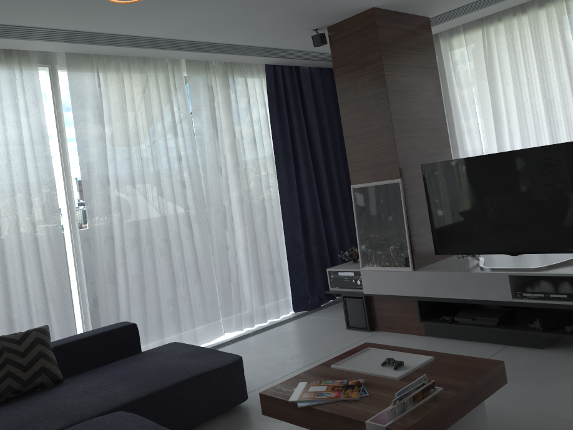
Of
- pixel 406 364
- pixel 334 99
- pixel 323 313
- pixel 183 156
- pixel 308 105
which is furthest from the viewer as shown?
pixel 334 99

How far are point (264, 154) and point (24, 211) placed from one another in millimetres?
2351

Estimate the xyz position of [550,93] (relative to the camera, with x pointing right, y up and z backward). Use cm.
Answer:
(229, 105, -476)

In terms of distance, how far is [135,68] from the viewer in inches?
182

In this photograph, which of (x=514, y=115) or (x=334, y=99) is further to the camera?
(x=334, y=99)

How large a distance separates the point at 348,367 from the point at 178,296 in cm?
231

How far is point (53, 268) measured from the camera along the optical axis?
4127mm

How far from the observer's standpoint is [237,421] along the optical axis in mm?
3227

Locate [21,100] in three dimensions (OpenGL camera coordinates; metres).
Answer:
(-1.98, 0.85, -4.02)

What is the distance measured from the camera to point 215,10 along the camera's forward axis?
3709 millimetres

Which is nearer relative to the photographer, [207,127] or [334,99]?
[207,127]

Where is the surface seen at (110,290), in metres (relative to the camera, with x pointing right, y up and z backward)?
(-1.38, -0.59, -4.37)

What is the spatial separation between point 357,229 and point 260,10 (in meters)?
1.91

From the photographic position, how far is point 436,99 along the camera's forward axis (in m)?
4.67

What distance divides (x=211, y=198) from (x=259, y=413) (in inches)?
90.7

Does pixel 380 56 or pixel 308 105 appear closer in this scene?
pixel 380 56

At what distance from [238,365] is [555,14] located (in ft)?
12.8

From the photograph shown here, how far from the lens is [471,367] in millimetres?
2573

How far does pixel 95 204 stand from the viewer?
4.35 m

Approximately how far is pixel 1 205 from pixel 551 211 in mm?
3766

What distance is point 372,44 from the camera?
166 inches

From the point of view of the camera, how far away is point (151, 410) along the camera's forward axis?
9.78 ft

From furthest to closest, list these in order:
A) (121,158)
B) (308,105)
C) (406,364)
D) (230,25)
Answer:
1. (308,105)
2. (121,158)
3. (230,25)
4. (406,364)
